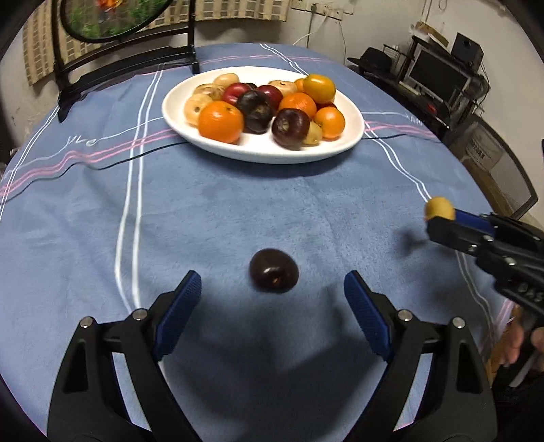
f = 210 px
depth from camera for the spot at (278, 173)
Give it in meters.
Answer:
Somewhere near 0.195 meters.
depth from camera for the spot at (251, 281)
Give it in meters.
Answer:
Somewhere near 0.136 meters.
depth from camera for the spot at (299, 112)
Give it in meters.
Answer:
Somewhere near 0.191 meters.
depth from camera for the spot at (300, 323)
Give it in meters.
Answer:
Somewhere near 0.123 meters.
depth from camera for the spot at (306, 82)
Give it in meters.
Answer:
Somewhere near 0.212 meters.
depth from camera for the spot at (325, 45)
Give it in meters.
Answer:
Somewhere near 0.923 meters.
